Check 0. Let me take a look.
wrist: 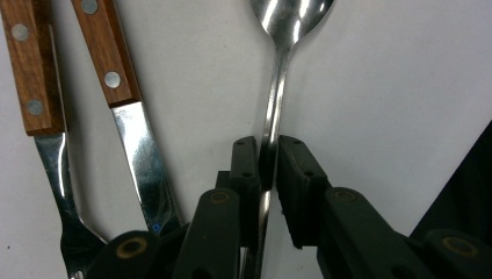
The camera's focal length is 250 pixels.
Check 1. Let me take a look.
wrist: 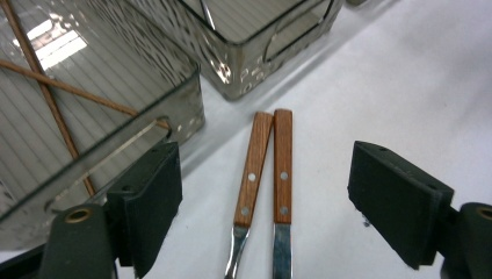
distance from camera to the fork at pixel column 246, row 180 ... 197 millimetres.
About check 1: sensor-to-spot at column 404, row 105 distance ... 247 millimetres.
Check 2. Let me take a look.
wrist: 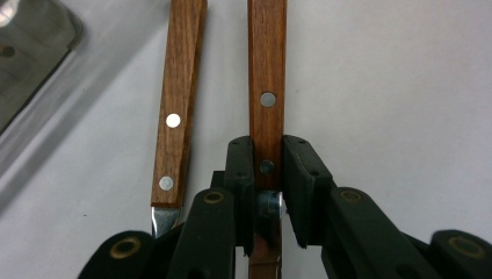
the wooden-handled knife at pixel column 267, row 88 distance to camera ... 86 millimetres.
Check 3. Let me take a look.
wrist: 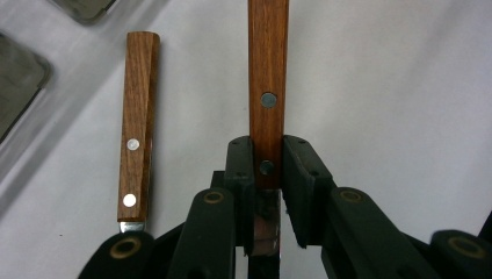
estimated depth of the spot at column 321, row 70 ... 143 millimetres.
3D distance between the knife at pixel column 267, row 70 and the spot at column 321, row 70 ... 70 millimetres.
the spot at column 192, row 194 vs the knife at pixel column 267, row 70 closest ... The knife at pixel column 267, row 70.
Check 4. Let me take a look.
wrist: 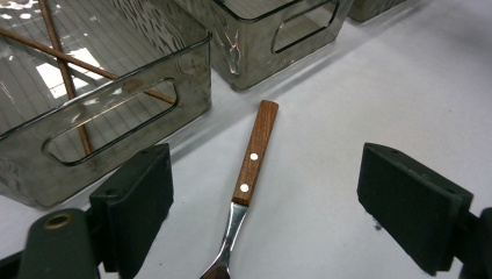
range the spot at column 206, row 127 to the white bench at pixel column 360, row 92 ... 159 millimetres.
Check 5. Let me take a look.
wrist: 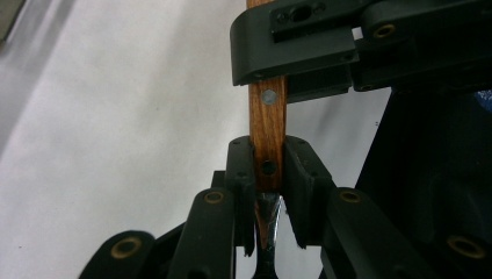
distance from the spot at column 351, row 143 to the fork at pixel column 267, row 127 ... 113 millimetres.
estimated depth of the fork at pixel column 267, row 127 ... 84 millimetres.
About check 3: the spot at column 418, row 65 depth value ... 145 millimetres.
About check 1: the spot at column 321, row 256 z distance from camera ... 190 millimetres.
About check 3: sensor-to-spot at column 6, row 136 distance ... 131 millimetres.
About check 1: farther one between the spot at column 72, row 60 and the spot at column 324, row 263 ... The spot at column 72, row 60.
